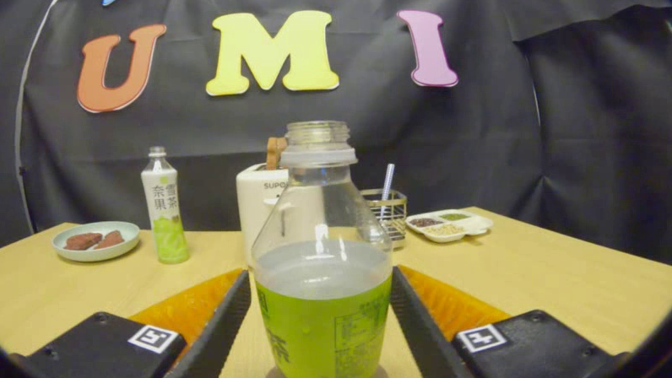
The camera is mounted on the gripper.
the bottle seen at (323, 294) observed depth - 4.2 inches.
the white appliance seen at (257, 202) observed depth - 13.8 inches.
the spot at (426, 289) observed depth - 4.9 inches.
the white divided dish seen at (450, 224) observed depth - 20.5 inches.
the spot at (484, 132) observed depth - 29.3 inches.
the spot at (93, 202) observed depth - 20.6 inches.
